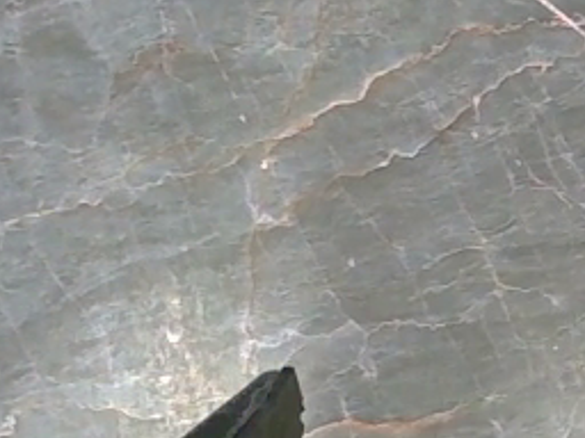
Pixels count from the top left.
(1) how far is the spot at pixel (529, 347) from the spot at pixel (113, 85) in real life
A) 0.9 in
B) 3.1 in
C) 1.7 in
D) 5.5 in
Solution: D
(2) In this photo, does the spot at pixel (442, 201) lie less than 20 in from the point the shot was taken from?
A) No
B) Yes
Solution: B
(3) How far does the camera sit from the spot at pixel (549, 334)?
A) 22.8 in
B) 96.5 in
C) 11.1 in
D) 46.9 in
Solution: C
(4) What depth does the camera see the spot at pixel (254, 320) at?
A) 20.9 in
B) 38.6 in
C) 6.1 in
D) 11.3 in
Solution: D
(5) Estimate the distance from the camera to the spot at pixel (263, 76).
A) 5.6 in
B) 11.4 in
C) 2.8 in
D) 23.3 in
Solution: B
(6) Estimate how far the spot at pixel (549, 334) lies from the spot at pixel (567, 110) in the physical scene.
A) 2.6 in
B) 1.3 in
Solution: A
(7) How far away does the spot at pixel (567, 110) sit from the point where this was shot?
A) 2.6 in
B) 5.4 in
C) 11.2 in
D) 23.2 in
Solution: C
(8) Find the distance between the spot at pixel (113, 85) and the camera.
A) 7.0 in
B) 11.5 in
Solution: B
